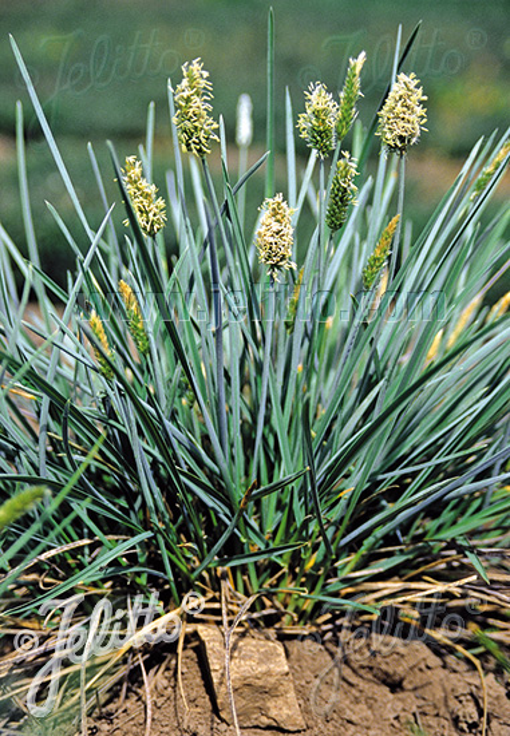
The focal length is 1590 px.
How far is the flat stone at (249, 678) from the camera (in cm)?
50.8
